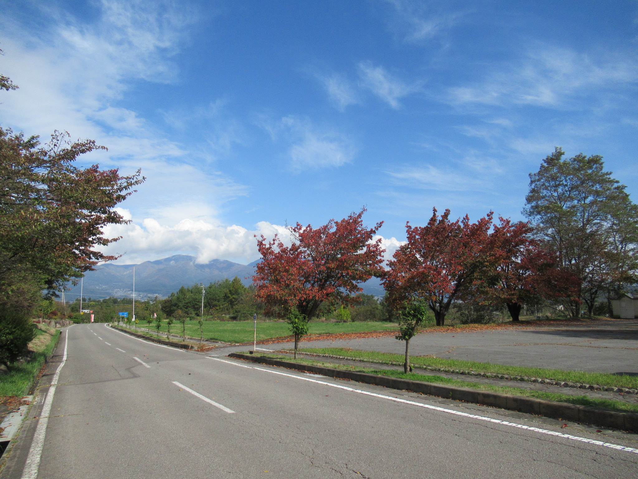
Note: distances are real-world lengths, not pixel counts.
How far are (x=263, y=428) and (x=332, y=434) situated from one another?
1.08 meters

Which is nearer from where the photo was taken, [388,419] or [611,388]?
[388,419]

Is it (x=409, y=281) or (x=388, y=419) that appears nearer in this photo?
(x=388, y=419)

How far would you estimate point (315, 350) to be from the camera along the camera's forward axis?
15.7 m

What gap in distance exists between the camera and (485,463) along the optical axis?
4.11 metres

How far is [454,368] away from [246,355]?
27.7 feet

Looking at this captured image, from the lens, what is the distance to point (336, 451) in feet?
15.2

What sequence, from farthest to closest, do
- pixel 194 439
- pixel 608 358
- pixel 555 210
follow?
1. pixel 555 210
2. pixel 608 358
3. pixel 194 439

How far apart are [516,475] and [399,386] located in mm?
4572

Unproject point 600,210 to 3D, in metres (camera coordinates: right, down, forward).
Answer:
(23.84, -2.42, 31.84)

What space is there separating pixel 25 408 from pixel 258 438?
589cm

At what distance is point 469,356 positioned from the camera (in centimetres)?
1217

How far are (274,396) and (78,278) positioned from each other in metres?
10.3

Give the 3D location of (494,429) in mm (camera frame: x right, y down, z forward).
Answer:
(2456, 2661, 5262)

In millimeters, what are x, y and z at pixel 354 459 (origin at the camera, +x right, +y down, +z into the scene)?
(417, 2545, 4348)

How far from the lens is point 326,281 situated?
25016 mm

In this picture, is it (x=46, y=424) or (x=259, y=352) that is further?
(x=259, y=352)

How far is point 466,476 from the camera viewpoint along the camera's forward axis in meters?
3.82

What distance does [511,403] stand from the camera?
631 cm

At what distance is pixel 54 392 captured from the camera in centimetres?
945

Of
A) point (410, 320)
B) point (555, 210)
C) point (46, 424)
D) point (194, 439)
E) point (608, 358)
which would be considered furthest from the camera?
point (555, 210)

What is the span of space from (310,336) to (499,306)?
16.9 metres

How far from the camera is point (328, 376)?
33.9 ft
